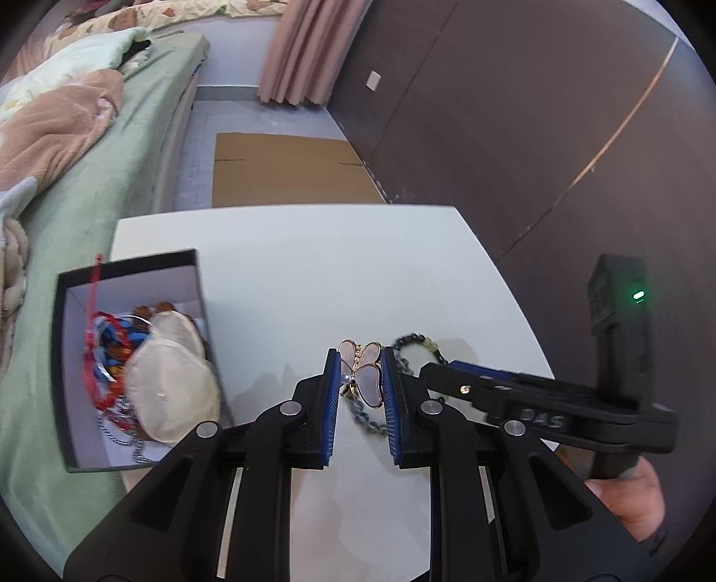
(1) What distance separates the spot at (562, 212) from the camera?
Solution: 0.515 m
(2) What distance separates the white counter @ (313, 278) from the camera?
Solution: 0.237 m
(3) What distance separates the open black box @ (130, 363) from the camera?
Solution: 0.110 m
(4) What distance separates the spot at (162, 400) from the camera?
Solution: 0.108 m
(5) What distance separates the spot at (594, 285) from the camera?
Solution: 0.162 m
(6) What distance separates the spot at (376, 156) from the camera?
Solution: 1.137 m
